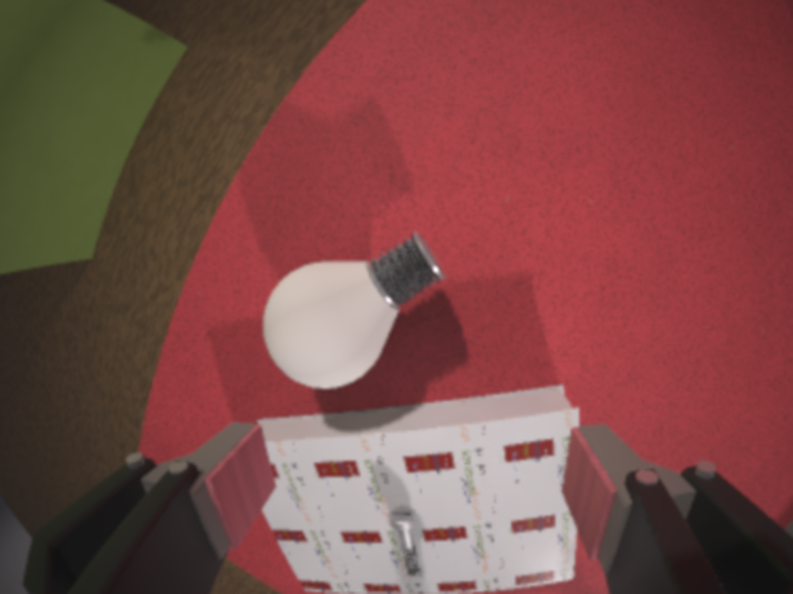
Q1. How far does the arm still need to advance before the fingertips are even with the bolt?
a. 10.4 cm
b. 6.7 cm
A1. b. 6.7 cm

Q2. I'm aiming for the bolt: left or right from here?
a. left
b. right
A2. a. left

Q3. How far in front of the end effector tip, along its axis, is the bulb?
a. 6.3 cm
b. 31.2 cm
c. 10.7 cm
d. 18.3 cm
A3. a. 6.3 cm

